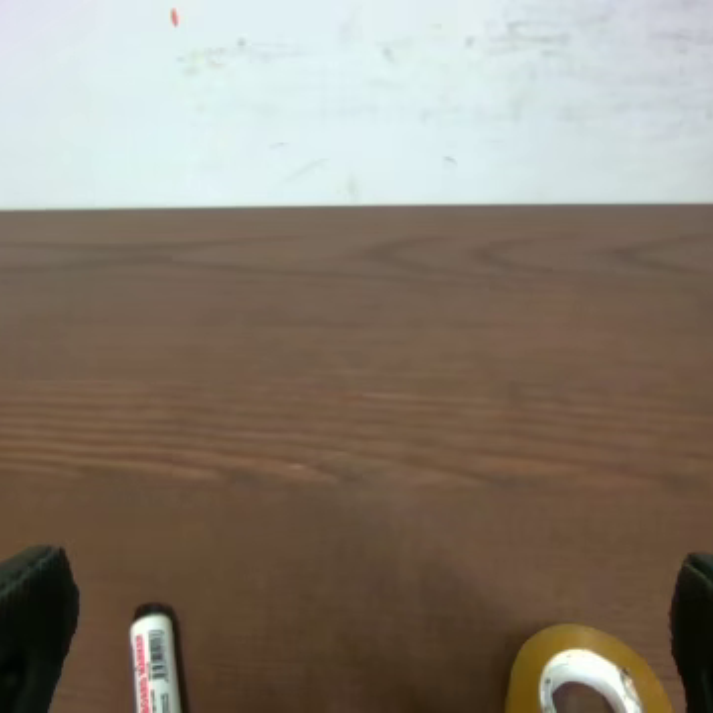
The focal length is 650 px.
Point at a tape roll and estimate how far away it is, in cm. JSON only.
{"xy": [571, 654], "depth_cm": 23.2}
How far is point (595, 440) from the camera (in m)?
0.347
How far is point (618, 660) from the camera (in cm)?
22.8
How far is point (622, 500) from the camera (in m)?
0.311
